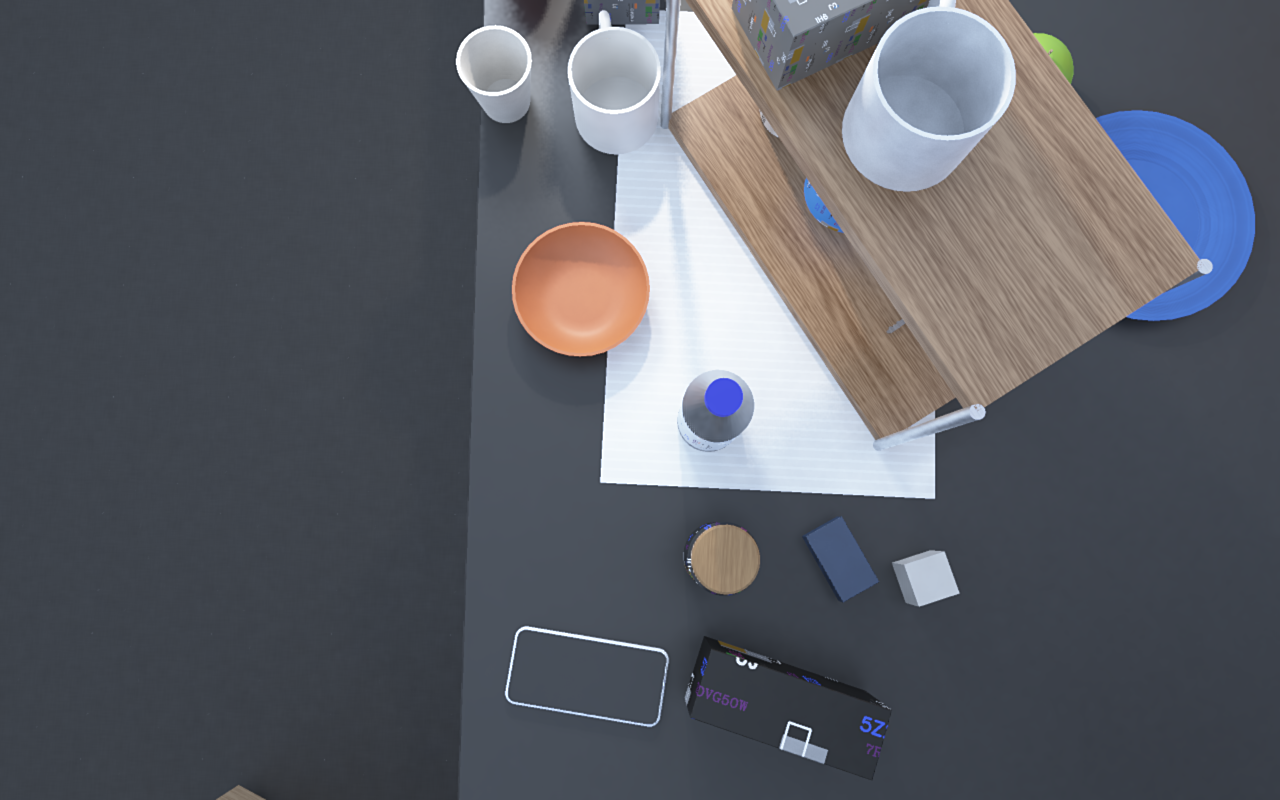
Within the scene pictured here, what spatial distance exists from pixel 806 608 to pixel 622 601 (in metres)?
0.176

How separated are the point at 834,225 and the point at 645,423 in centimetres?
26.8

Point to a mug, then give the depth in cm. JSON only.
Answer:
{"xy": [930, 92], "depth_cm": 63.7}

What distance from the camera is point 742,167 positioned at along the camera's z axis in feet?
2.889

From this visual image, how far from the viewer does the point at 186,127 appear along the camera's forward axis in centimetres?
160.5

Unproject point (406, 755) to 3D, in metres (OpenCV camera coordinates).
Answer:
(-0.387, 0.590, 1.448)

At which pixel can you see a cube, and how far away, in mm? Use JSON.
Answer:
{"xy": [925, 578], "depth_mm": 802}

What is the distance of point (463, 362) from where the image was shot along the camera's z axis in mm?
1543

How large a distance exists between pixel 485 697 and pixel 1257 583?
2.453 feet

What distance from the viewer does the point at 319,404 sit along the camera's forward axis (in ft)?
5.026

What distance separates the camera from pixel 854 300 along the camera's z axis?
0.861 metres

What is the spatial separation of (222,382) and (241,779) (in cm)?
66.9

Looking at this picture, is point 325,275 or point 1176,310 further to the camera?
point 325,275

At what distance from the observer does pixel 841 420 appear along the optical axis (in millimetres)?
862

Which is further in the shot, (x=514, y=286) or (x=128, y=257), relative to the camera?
(x=128, y=257)

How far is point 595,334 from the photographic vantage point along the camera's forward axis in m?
0.867

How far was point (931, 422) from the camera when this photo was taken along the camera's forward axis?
2.256 feet

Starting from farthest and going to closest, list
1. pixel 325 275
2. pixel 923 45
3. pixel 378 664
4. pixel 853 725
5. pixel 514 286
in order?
pixel 325 275, pixel 378 664, pixel 514 286, pixel 853 725, pixel 923 45

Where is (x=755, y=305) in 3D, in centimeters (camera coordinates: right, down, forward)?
(11.6, -9.5, 87.8)
